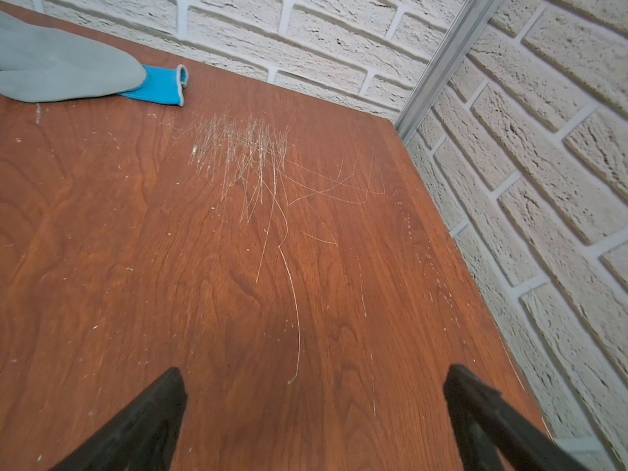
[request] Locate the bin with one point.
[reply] not in this picture
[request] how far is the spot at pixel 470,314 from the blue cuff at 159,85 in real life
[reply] ~45.8 centimetres
